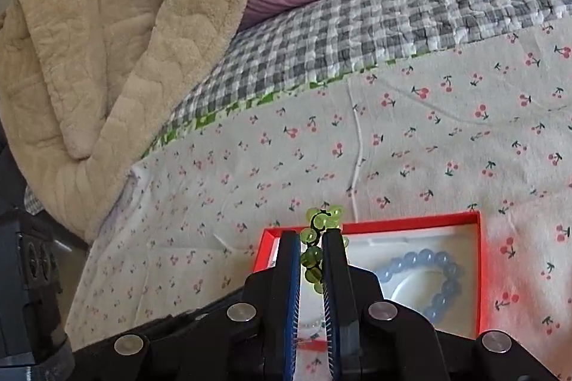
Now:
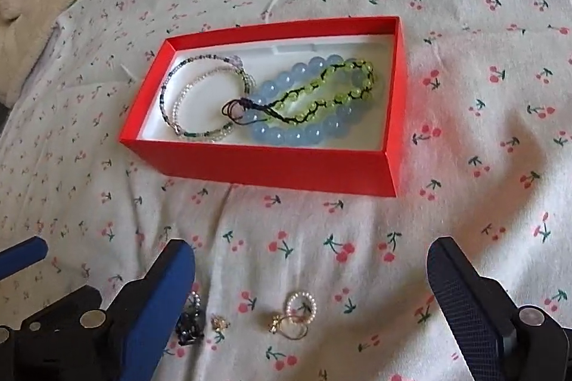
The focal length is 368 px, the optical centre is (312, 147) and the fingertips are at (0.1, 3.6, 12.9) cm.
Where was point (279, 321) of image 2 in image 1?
out of view
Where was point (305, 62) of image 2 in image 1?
[400, 257]
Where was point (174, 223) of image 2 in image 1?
out of view
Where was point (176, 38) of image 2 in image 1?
[274, 228]
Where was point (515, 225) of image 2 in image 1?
out of view
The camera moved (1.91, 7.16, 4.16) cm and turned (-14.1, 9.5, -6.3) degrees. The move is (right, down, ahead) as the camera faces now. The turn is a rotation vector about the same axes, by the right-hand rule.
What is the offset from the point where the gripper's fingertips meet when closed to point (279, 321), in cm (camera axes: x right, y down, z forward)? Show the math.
Same point in image 1: out of view, so can't triangulate
Estimated depth: about 19.4 cm
Right of the camera: about -1.9 cm
Down from the camera: about 10.0 cm
From the fingertips = (right, down, depth) - fingertips = (-1.9, 10.0, 19.4) - (0.1, 3.6, 12.9) = (-2.0, 6.4, 6.5) cm
Is that point where the fingertips would close? no
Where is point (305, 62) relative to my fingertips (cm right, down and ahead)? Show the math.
Same point in image 1: (400, 257)
Lens distortion: small
Without the rotation = (400, 257) rotated by (14.1, -9.5, 6.3) degrees = (328, 167)
Shift in y = 167 - 62 = 105 px
Pixels from centre = 167 - 147 = 20 px
Depth = (focal length * move down - pixels from centre * move ahead) / shift = (368 * 7.16 - 20 * 4.16) / 105 = (2634.88 - 83.2) / 105 = 2551.68 / 105 = 24.3 cm
Right of the camera = (x - centre x) * depth / focal length = (305 - 312) * 24.3 / 368 = -0.5 cm
Down from the camera = (y - centre y) * depth / focal length = (62 - 147) * 24.3 / 368 = -5.6 cm
From the fingertips = (right, down, depth) - fingertips = (-0.5, -5.6, 24.3) - (0.1, 3.6, 12.9) = (-0.6, -9.2, 11.4) cm
Is that point where the fingertips would close? no
